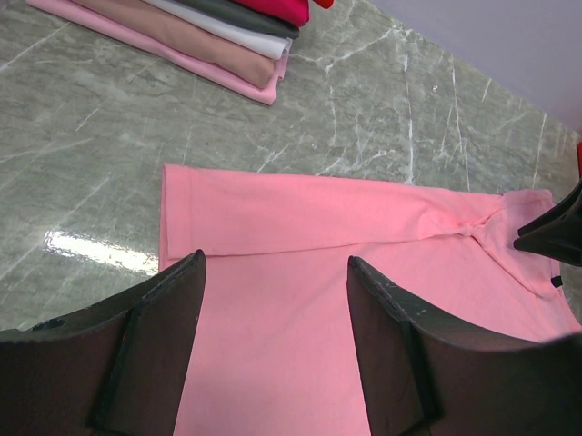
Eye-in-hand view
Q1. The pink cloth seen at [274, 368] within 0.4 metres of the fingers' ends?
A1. yes

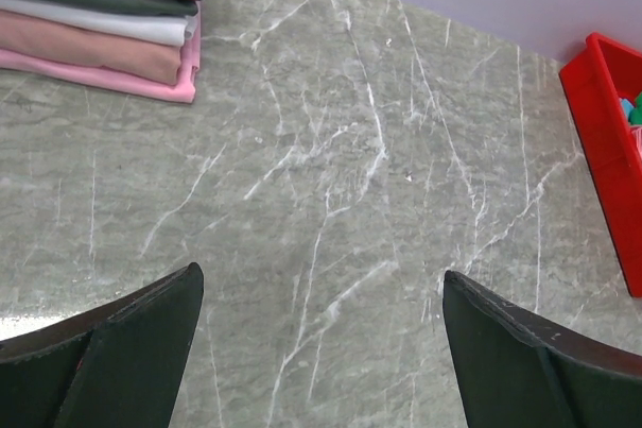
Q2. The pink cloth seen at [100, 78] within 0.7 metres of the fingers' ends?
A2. yes

